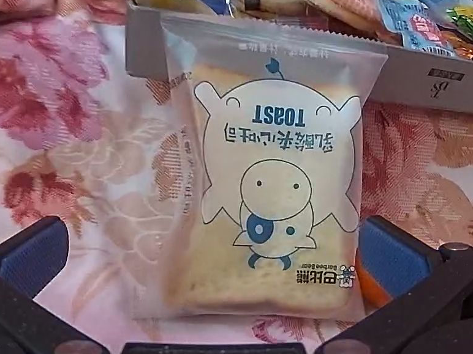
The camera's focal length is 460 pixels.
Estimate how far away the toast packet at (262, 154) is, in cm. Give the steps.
Physical size ≈ 12.2 cm
Endpoints: (248, 313), (275, 25)
Size in pixels = √((275 − 248)² + (313 − 25)²) = 289 px
Depth = focal length × physical size ÷ size in pixels = 460 × 12.2 ÷ 289 = 19.4 cm
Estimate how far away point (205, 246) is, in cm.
17.1
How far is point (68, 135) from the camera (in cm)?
23.3
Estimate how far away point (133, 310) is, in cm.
17.0
